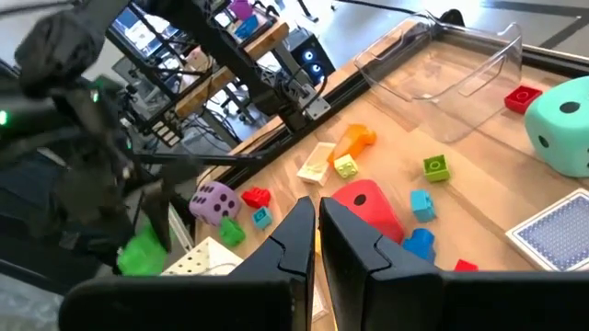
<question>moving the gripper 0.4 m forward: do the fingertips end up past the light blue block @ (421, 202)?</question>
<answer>Yep.</answer>
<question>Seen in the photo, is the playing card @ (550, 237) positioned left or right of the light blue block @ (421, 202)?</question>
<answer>right</answer>
